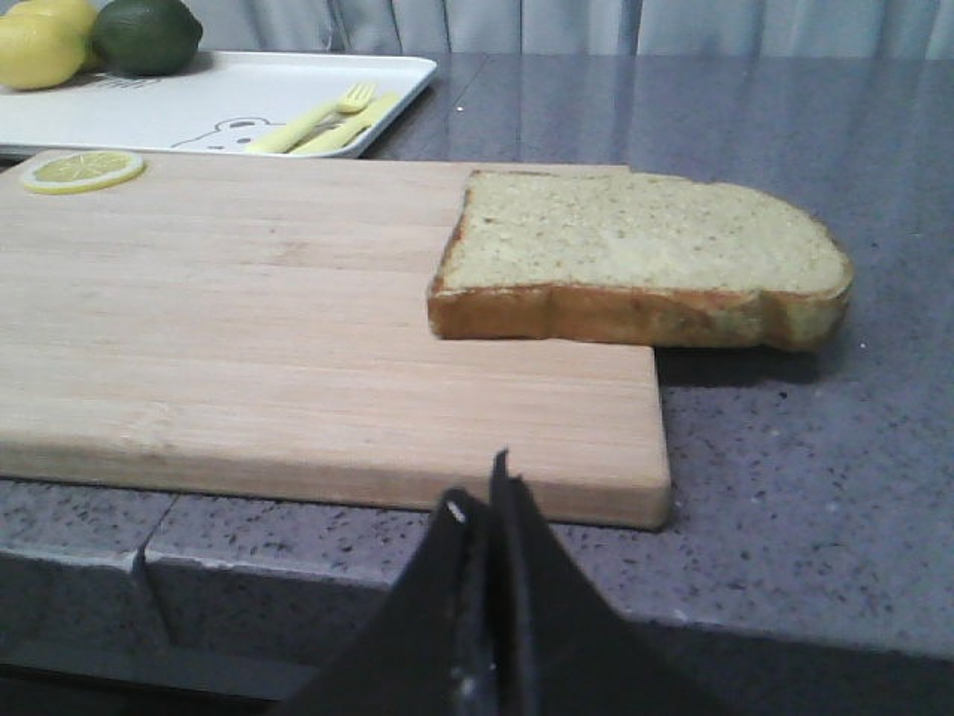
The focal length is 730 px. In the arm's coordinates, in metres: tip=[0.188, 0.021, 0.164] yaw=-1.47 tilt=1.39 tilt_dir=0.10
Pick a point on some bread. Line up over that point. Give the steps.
Bread: pixel (643, 254)
Where the gripper would land: below the picture
Error right in the picture ≈ 0.057 m
Error up in the picture ≈ 0.156 m
Picture right, in the arm's axes = (cos(yaw), sin(yaw)) = (cos(-1.47), sin(-1.47)) = (0.101, -0.995)
Picture up, in the arm's axes = (-sin(yaw), cos(yaw)) = (0.995, 0.101)
Move = error right × picture right + error up × picture up = 0.057 × (0.101, -0.995) + 0.156 × (0.995, 0.101) = (0.161, -0.041) m
New position = tip + move = (0.188, 0.021) + (0.161, -0.041) = (0.349, -0.020) m
Length of the move = √(0.161² + (-0.041)²) = 0.166 m
Lined up already (within 0.02 m)? 0.166 ≥ 0.02, so no
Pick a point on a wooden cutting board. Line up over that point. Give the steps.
Wooden cutting board: pixel (254, 328)
Where the gripper would land: below the picture
Error right in the picture ≈ -0.079 m
Error up in the picture ≈ 0.135 m
Picture right, in the arm's axes = (cos(yaw), sin(yaw)) = (cos(-1.47), sin(-1.47)) = (0.101, -0.995)
Picture up, in the arm's axes = (-sin(yaw), cos(yaw)) = (0.995, 0.101)
Move = error right × picture right + error up × picture up = -0.079 × (0.101, -0.995) + 0.135 × (0.995, 0.101) = (0.126, 0.092) m
New position = tip + move = (0.188, 0.021) + (0.126, 0.092) = (0.314, 0.113) m
Length of the move = √(0.126² + 0.092²) = 0.156 m
Lined up already (within 0.02 m)? 0.156 ≥ 0.02, so no
